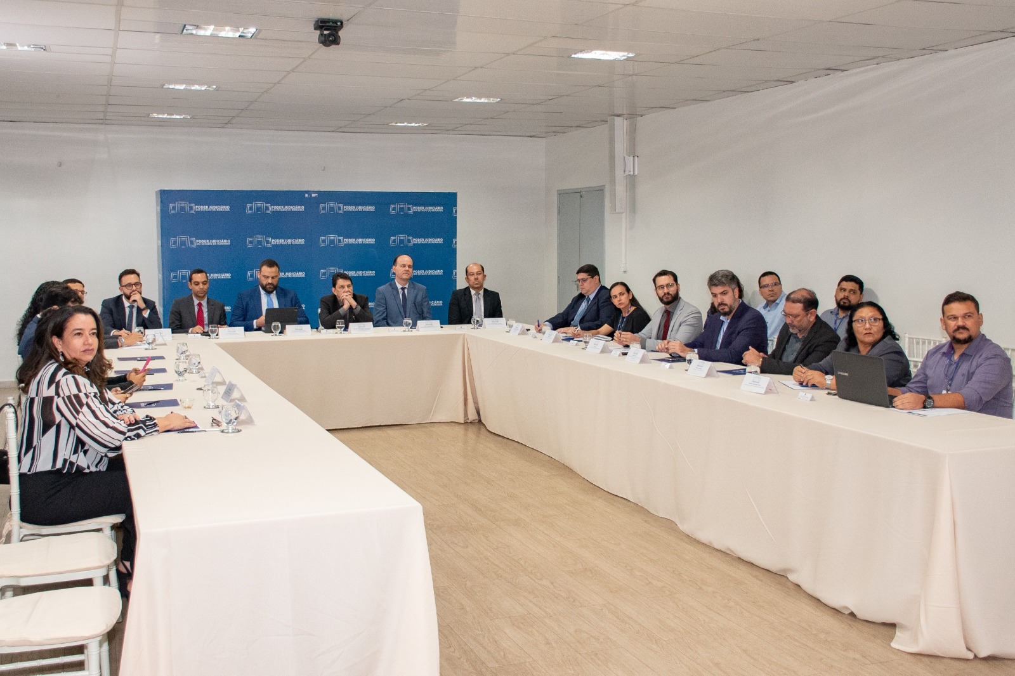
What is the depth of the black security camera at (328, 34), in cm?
452.0
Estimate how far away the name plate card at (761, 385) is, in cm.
387.9
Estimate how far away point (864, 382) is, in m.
3.594
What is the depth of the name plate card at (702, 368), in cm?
434.8
